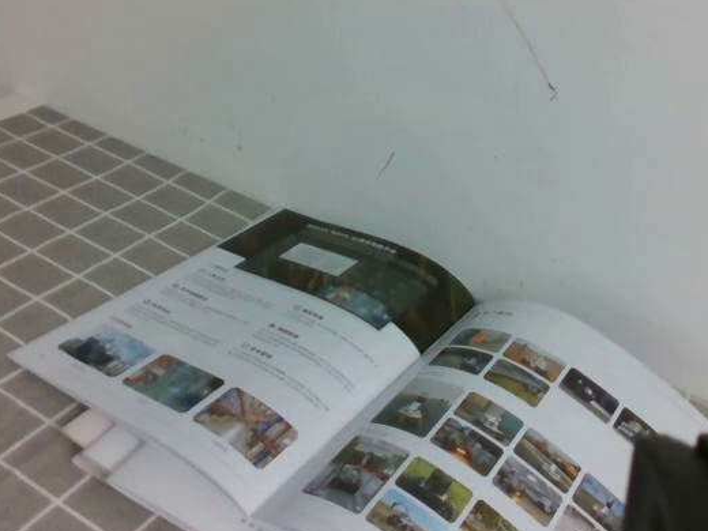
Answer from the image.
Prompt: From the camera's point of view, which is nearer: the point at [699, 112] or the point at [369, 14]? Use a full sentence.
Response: Comparing the point at [699, 112] with the point at [369, 14], the nearer to the camera is the point at [699, 112].

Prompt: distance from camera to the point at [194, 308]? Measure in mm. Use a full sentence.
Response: The distance between the lens and the point at [194, 308] is 601 millimetres.

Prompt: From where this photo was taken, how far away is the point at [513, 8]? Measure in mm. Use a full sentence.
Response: Seen from the camera, the point at [513, 8] lies at a depth of 565 millimetres.

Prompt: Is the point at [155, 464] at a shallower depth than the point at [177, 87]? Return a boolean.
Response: true

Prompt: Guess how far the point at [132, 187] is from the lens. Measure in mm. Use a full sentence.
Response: The point at [132, 187] lies at roughly 744 millimetres from the camera.

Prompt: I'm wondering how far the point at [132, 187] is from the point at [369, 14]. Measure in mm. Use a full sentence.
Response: The distance of the point at [369, 14] from the point at [132, 187] is about 270 millimetres.

